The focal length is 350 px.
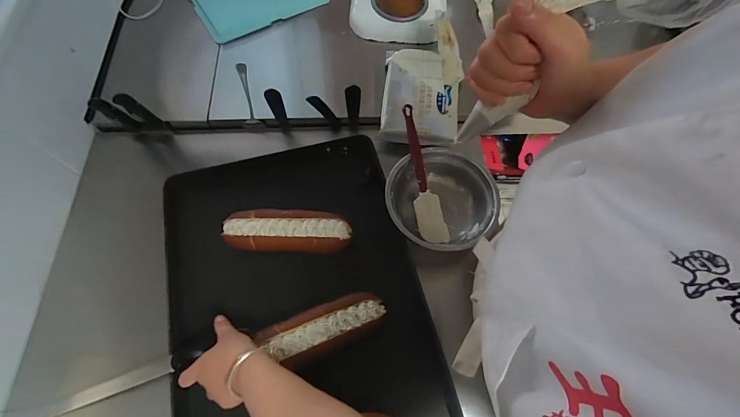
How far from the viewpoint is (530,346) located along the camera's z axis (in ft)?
0.725

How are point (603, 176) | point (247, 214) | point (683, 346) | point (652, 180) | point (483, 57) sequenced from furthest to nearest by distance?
point (247, 214)
point (483, 57)
point (603, 176)
point (652, 180)
point (683, 346)

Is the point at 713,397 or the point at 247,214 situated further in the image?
the point at 247,214

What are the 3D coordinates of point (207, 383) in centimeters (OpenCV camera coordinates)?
(-20.8, 22.4, 44.8)

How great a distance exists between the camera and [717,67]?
217mm

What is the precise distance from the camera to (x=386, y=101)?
699 mm

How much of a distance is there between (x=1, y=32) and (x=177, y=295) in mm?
519

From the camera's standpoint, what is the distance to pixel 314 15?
0.845 m

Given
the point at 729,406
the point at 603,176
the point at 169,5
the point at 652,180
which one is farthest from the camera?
the point at 169,5

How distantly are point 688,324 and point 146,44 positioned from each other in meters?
1.082

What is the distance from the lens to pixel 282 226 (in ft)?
1.919

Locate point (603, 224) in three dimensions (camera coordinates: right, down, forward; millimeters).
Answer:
(143, 10, 214)

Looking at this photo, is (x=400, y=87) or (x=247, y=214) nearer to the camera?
(x=247, y=214)

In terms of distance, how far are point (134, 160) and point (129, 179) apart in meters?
0.043

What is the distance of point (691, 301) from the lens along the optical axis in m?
0.156

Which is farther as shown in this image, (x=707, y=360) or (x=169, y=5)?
(x=169, y=5)

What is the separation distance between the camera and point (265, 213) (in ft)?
1.956

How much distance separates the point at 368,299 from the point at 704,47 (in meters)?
0.457

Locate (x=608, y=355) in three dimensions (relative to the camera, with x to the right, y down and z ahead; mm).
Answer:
(119, 74, 174)

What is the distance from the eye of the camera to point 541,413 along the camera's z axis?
0.189m

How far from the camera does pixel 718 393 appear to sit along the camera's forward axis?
5.29 inches

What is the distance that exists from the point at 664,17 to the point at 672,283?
12.02 inches

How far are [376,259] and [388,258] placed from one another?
2.1cm
